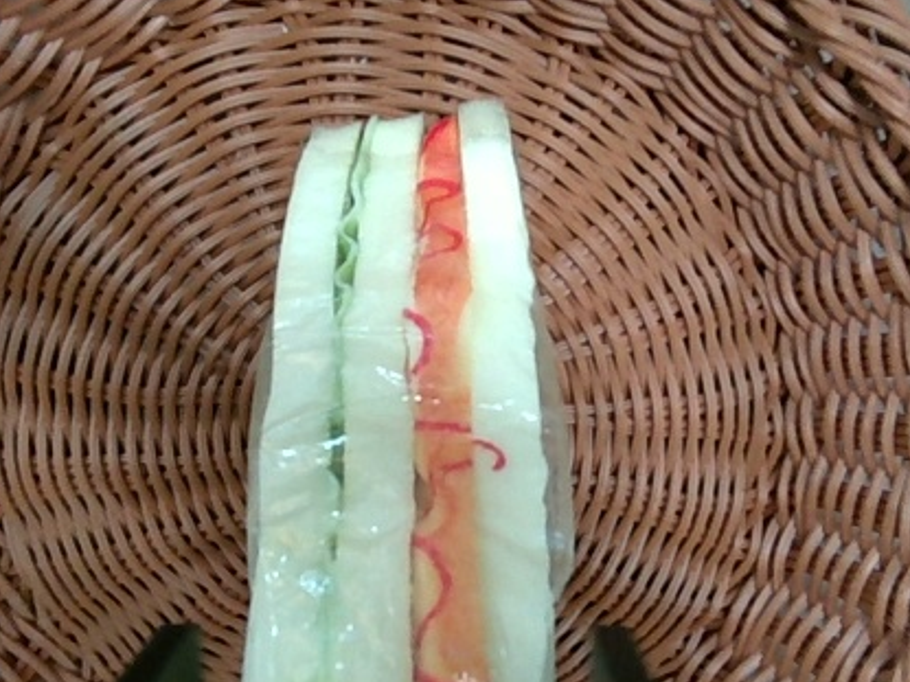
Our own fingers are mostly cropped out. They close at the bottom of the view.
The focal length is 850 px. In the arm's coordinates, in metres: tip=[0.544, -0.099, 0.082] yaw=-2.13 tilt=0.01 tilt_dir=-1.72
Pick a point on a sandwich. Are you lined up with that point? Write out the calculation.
Sandwich: at (404, 505)
Spot straight below the gripper: (401, 654)
Error right in the picture ≈ 0.002 m
Error up in the picture ≈ 0.036 m
Picture right, in the arm's axes = (cos(yaw), sin(yaw)) = (cos(-2.13), sin(-2.13)) = (-0.531, -0.848)
Picture up, in the arm's axes = (-sin(yaw), cos(yaw)) = (0.848, -0.531)
Move = error right * picture right + error up * picture up = 0.002 * (-0.531, -0.848) + 0.036 * (0.848, -0.531) = (0.029, -0.021) m
Goal = tip + move = (0.544, -0.099) + (0.029, -0.021) = (0.573, -0.120) m
Length of the move = sqrt(0.029^2 + (-0.021)^2) = 0.036 m
Lined up (within 0.02 m)? 0.036 >= 0.02, so no
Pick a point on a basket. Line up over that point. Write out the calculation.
Basket: at (23, 283)
Spot straight below the gripper: (401, 654)
Error right in the picture ≈ -0.102 m
Error up in the picture ≈ 0.068 m
Picture right, in the arm's axes = (cos(yaw), sin(yaw)) = (cos(-2.13), sin(-2.13)) = (-0.531, -0.848)
Picture up, in the arm's axes = (-sin(yaw), cos(yaw)) = (0.848, -0.531)
Move = error right * picture right + error up * picture up = -0.102 * (-0.531, -0.848) + 0.068 * (0.848, -0.531) = (0.112, 0.050) m
Goal = tip + move = (0.544, -0.099) + (0.112, 0.050) = (0.656, -0.049) m
Length of the move = sqrt(0.112^2 + 0.050^2) = 0.123 m
Lined up before the move (within 0.02 m)? 0.123 >= 0.02, so no
